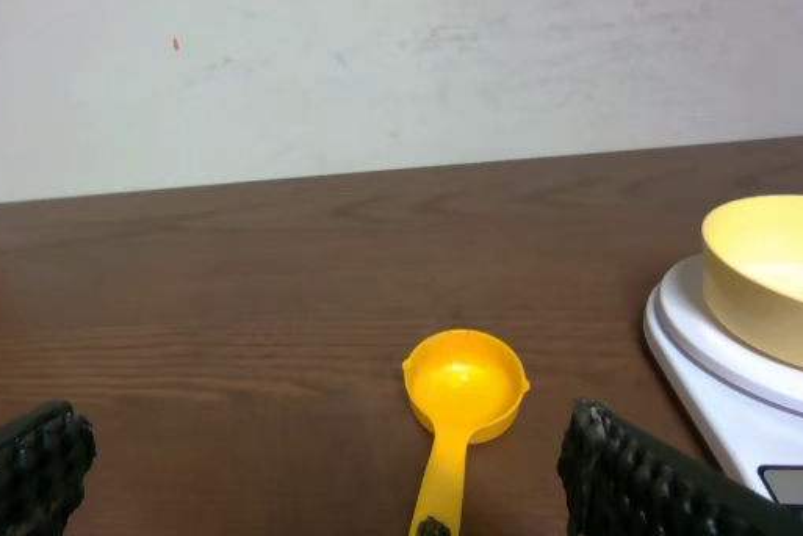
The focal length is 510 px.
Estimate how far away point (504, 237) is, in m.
0.455
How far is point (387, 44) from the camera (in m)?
0.541
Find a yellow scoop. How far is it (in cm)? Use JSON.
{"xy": [464, 373], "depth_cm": 29.2}
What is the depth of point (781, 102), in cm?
54.7
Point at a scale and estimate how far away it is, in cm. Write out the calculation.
Pixel: (753, 400)
Edge pixels: (705, 443), (782, 362)
Apparent span = √((782 - 705)² + (443 - 362)²) = 112 px
Physical span ≈ 5.6 cm
Distance from the camera = focal length · physical span / apparent span = 510 · 5.6 / 112 = 25.5 cm
